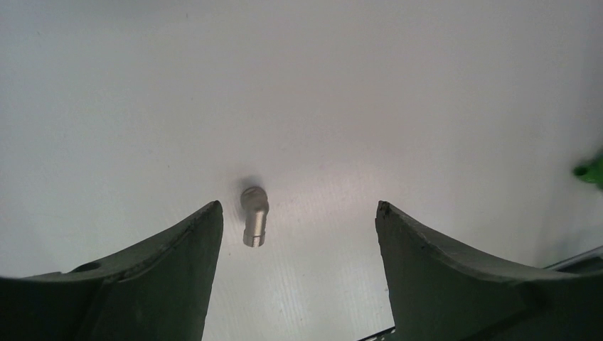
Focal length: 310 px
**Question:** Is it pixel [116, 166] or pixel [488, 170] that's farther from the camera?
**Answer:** pixel [488, 170]

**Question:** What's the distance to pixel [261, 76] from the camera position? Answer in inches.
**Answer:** 10

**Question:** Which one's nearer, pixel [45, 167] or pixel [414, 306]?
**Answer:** pixel [414, 306]

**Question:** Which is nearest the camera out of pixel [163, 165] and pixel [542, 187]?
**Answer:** pixel [163, 165]

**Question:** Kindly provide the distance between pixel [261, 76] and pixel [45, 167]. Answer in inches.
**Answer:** 7

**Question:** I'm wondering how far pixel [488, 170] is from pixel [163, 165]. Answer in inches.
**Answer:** 14

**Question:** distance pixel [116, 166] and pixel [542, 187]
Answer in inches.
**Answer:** 19

